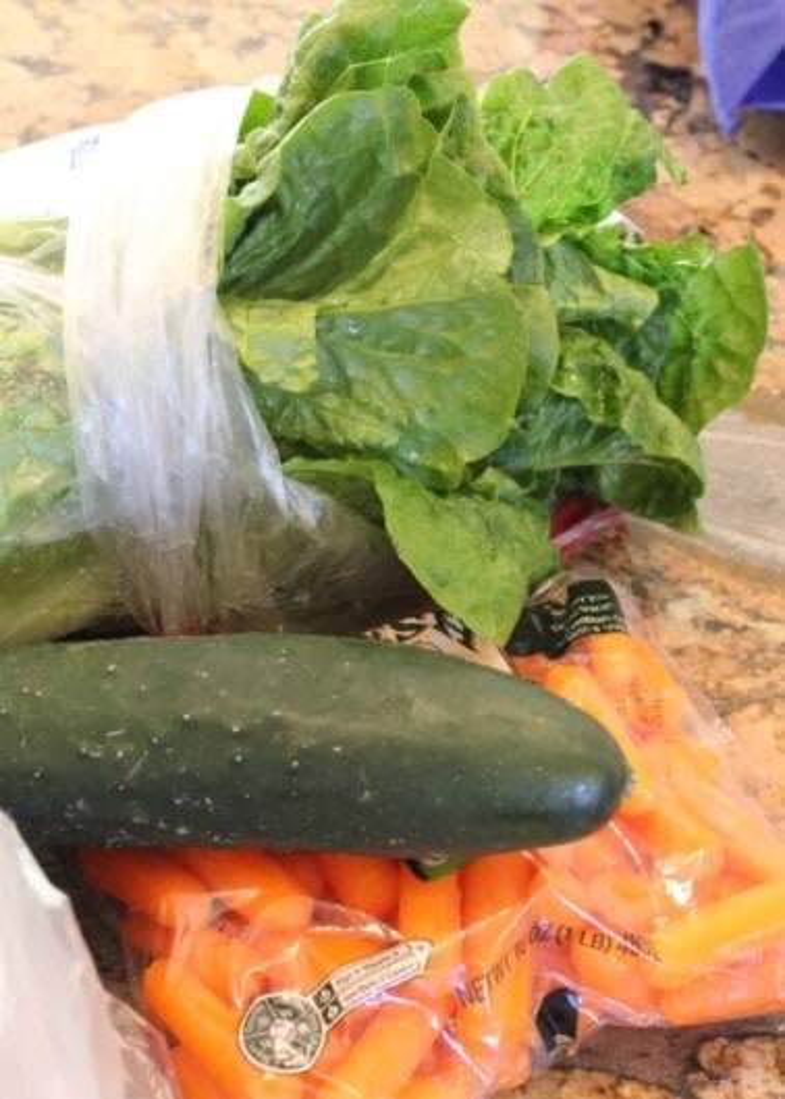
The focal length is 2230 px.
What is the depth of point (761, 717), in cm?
68.5
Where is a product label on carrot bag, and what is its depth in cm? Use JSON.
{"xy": [318, 1010], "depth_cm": 56.6}
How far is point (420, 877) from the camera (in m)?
0.59
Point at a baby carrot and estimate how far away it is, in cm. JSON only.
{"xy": [497, 967], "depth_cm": 58.3}
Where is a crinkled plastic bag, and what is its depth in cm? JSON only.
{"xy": [331, 969], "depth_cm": 57.2}
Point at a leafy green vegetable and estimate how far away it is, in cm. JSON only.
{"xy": [572, 144], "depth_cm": 67.5}
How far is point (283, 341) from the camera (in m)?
0.59
